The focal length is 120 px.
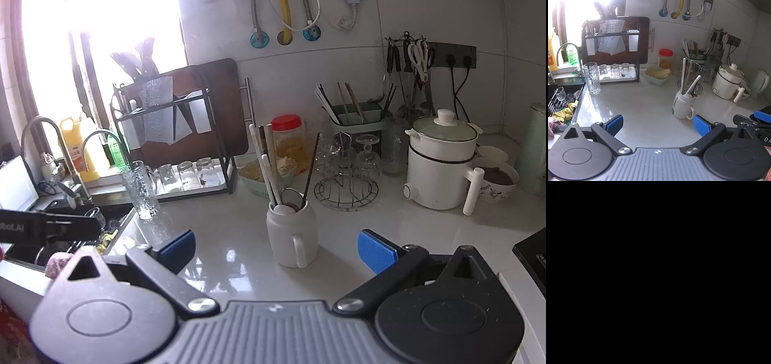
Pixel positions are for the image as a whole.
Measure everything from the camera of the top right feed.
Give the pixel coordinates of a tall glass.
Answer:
(591,78)

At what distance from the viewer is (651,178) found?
0.130ft

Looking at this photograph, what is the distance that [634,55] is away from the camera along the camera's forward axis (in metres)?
0.669

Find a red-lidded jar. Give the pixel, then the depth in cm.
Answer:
(665,58), 73.1 cm

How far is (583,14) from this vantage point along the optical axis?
53.5 cm

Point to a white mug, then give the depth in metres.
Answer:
[682, 105], 0.475 metres

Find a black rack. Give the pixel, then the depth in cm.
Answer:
[638, 69], 64.7 cm

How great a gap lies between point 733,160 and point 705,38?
91.9cm

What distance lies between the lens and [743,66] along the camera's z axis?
3.506 ft

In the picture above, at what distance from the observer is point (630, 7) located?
543 mm

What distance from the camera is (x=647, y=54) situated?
0.701 meters

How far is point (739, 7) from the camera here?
2.044 ft

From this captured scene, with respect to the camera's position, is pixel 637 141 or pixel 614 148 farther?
pixel 637 141

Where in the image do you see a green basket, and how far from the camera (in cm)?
(657, 76), 67.8 cm

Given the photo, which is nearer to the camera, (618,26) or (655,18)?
(618,26)

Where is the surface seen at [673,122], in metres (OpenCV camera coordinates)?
(0.060, 0.144, 0.500)

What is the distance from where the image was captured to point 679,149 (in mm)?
61

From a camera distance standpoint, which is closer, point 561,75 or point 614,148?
point 614,148

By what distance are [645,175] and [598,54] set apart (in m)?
0.700

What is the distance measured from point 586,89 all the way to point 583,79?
0.124 metres

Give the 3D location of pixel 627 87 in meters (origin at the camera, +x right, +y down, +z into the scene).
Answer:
(-0.186, -0.019, 0.650)

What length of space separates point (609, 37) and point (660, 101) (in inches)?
16.53
